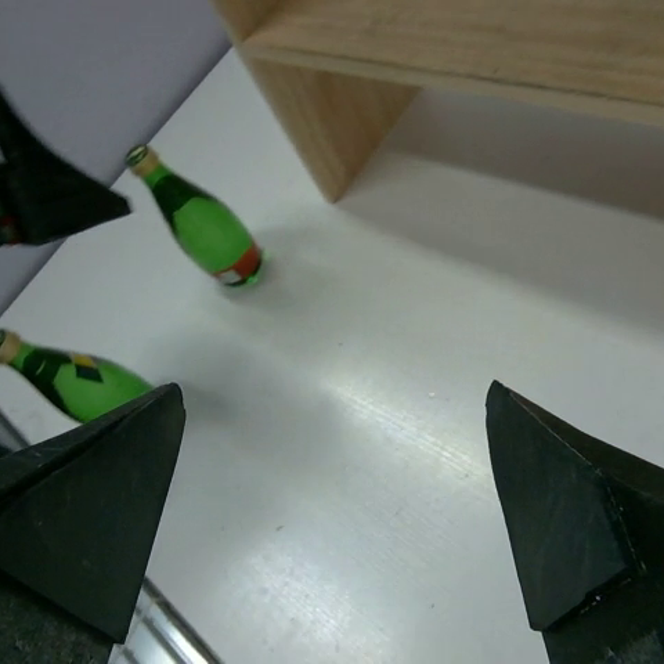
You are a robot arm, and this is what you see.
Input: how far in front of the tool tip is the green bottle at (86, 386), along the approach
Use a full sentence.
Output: In the pointing direction, the distance still to close between the jaws and the green bottle at (86, 386) is 0.192 m.
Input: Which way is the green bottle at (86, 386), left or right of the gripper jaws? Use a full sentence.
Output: Measured against the claw, the green bottle at (86, 386) lies left.
